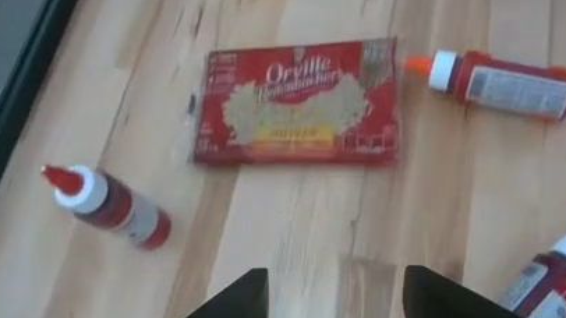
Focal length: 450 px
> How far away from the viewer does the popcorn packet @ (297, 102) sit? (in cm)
35
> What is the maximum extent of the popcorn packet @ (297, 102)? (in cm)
16
